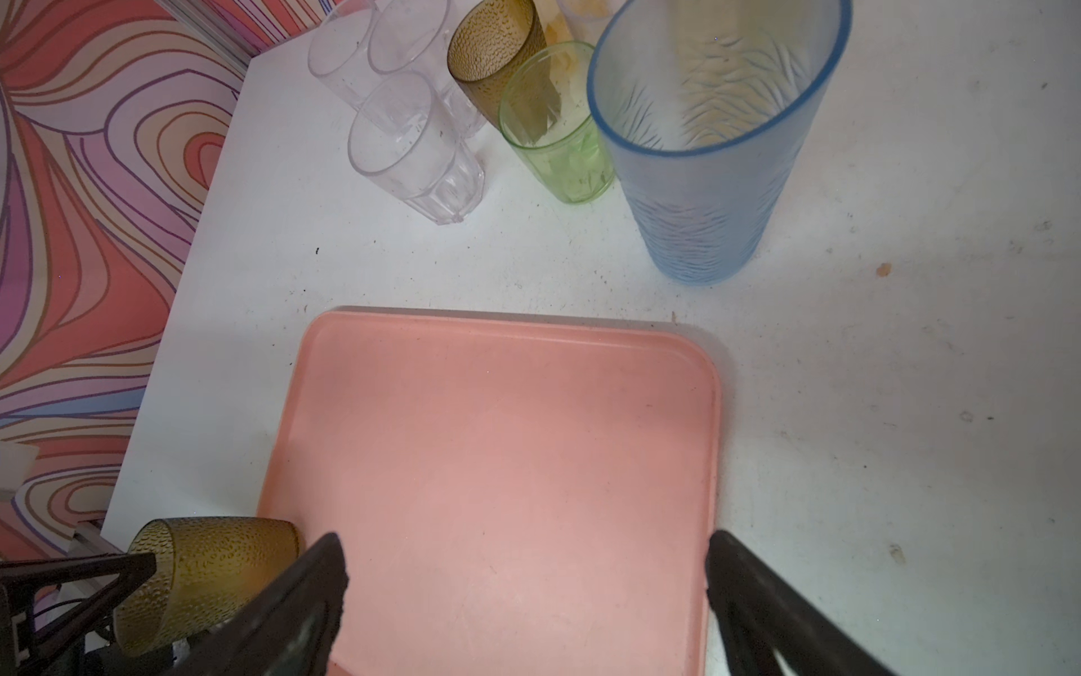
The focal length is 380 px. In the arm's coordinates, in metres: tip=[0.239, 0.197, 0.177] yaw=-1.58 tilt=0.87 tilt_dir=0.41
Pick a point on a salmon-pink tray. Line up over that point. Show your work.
Salmon-pink tray: pixel (501, 456)
Spot straight below the gripper: (628, 500)
Error right in the picture ~ -0.088 m
Error up in the picture ~ 0.025 m
Picture right, in the arm's axes = (cos(yaw), sin(yaw)) = (cos(-1.58), sin(-1.58)) = (-0.009, -1.000)
Picture up, in the arm's axes = (-sin(yaw), cos(yaw)) = (1.000, -0.009)
Move = error right * picture right + error up * picture up = -0.088 * (-0.009, -1.000) + 0.025 * (1.000, -0.009) = (0.026, 0.088) m
Target = tip + move = (0.239, 0.197) + (0.026, 0.088) = (0.265, 0.285) m
Distance to move = sqrt(0.026**2 + 0.088**2) = 0.092 m
Lined up already (within 0.02 m)? 0.092 >= 0.02, so no
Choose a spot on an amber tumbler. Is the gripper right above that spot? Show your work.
Amber tumbler: pixel (223, 557)
Spot straight below the gripper: (628, 500)
Error right in the picture ~ -0.276 m
Error up in the picture ~ -0.039 m
Picture right, in the arm's axes = (cos(yaw), sin(yaw)) = (cos(-1.58), sin(-1.58)) = (-0.009, -1.000)
Picture up, in the arm's axes = (-sin(yaw), cos(yaw)) = (1.000, -0.009)
Move = error right * picture right + error up * picture up = -0.276 * (-0.009, -1.000) + (-0.039) * (1.000, -0.009) = (-0.037, 0.276) m
Target = tip + move = (0.239, 0.197) + (-0.037, 0.276) = (0.202, 0.473) m
Distance to move = sqrt((-0.037)**2 + 0.276**2) = 0.278 m
Lined up (within 0.02 m)? 0.278 >= 0.02, so no
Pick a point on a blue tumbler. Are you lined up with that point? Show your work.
Blue tumbler: pixel (707, 74)
Spot straight below the gripper: (628, 500)
Error right in the picture ~ 0.070 m
Error up in the picture ~ 0.184 m
Picture right, in the arm's axes = (cos(yaw), sin(yaw)) = (cos(-1.58), sin(-1.58)) = (-0.009, -1.000)
Picture up, in the arm's axes = (-sin(yaw), cos(yaw)) = (1.000, -0.009)
Move = error right * picture right + error up * picture up = 0.070 * (-0.009, -1.000) + 0.184 * (1.000, -0.009) = (0.183, -0.072) m
Target = tip + move = (0.239, 0.197) + (0.183, -0.072) = (0.422, 0.125) m
Distance to move = sqrt(0.183**2 + (-0.072)**2) = 0.197 m
Lined up (within 0.02 m)? 0.197 >= 0.02, so no
